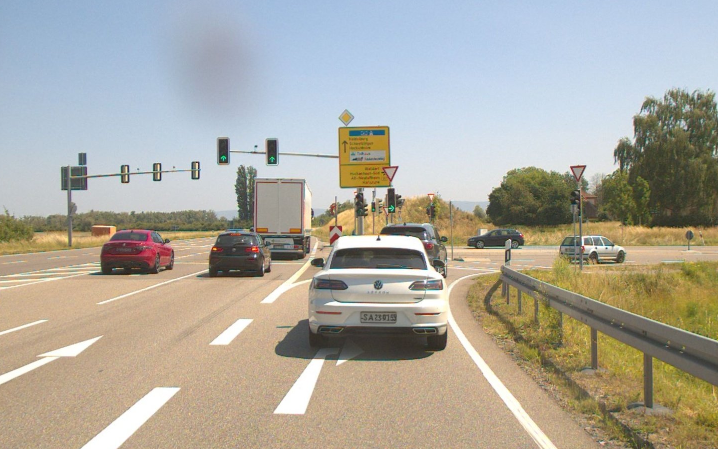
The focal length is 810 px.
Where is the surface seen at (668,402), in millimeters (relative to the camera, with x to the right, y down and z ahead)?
(2901, 1592, 7548)

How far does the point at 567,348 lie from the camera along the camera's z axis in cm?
1046

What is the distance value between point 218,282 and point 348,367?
14789 millimetres

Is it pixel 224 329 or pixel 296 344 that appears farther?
pixel 224 329

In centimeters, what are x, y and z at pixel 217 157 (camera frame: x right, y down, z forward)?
(-722, -329, 4135)

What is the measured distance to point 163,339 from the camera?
11.3m

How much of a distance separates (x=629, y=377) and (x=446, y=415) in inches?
121

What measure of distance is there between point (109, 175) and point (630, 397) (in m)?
60.2

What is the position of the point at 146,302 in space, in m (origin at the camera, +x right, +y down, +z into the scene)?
(-4.56, 1.60, 17.28)

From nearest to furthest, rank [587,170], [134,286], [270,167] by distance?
[134,286] → [587,170] → [270,167]

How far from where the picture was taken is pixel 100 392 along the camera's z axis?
7628 mm

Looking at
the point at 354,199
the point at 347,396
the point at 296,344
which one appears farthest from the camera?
the point at 354,199

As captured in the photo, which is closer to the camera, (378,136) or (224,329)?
(224,329)

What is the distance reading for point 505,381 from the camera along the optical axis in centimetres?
826

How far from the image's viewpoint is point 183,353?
10.0 meters

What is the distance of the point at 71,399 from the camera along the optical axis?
287 inches

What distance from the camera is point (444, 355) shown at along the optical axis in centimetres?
997

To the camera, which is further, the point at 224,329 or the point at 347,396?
the point at 224,329

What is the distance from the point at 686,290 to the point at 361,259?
26.4 meters

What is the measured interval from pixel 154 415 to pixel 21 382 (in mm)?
2232

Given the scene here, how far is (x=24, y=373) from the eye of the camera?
28.7 feet

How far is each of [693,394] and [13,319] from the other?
36.0 feet

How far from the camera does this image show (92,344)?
10.8m
